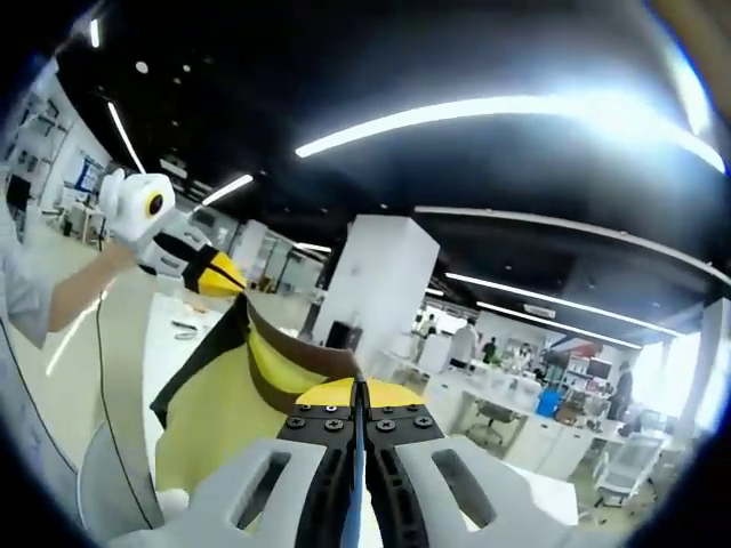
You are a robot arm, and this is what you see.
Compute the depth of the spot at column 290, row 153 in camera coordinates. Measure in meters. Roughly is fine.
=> 2.9 m
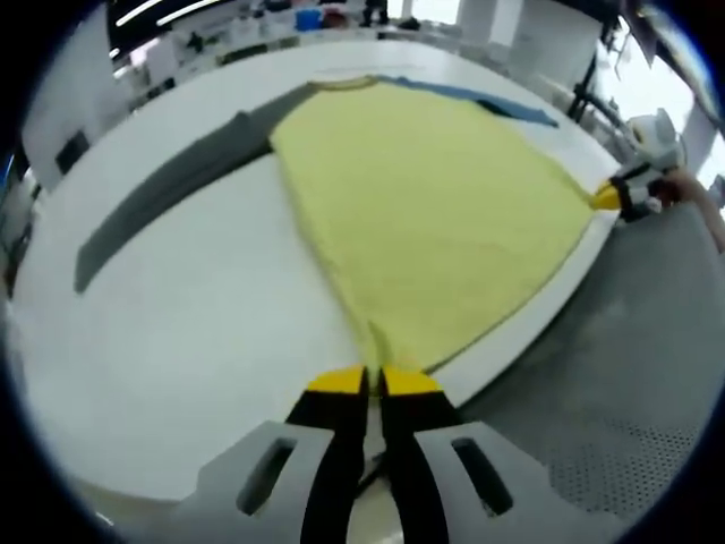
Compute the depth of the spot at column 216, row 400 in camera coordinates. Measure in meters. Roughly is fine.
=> 0.1 m
